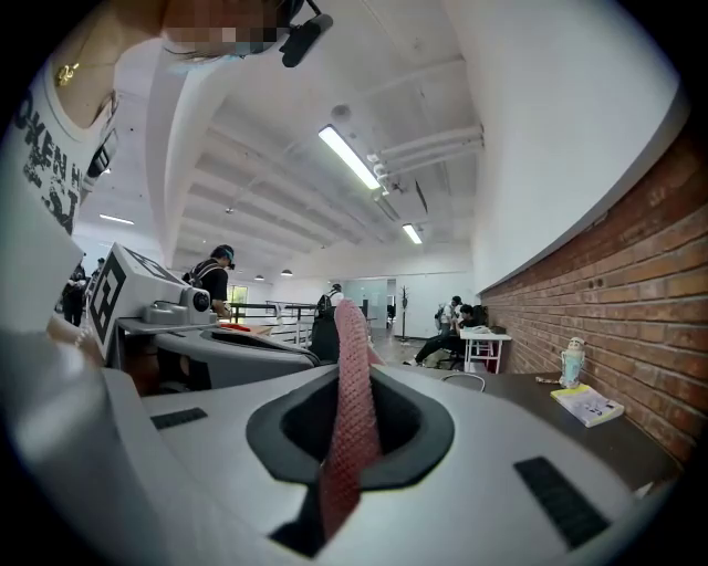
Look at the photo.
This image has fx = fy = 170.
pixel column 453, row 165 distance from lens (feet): 7
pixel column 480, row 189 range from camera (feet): 7
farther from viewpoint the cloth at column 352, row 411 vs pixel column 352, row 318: pixel column 352, row 318
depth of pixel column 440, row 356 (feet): 10
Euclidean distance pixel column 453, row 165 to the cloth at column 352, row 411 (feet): 10
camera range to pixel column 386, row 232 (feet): 17
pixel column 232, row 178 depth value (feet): 8
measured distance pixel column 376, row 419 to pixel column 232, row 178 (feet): 13
